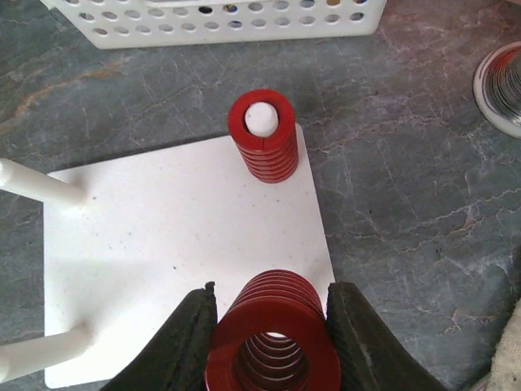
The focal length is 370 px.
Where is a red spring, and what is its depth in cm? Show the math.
Pixel: (270, 156)
Opposite edges: (238, 150), (295, 121)
Size in the image = √((295 - 238)² + (150 - 121)²) = 64 px
Actual size ≈ 2.7 cm
Depth = focal length × actual size / size in the image = 370 × 2.7 / 64 = 15.6 cm
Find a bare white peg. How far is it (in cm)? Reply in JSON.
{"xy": [2, 174], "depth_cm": 16.0}
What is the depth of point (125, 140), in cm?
23.7
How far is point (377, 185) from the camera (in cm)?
21.2
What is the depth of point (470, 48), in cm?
22.8
